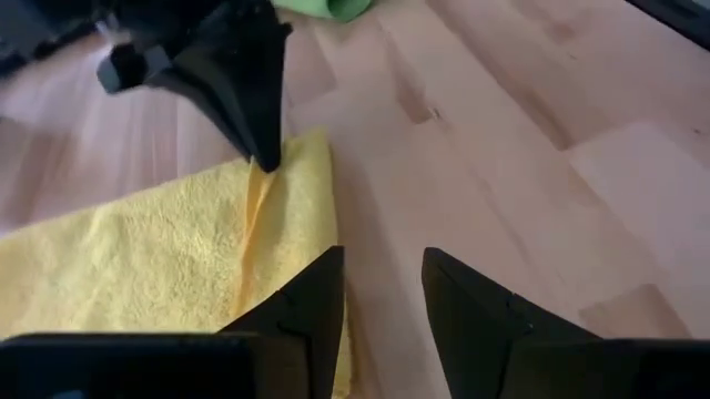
fingertips to the yellow towel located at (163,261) along approach axis: 0.085 meters
fingertip-to-yellow towel lateral offset: left by 0.122 meters
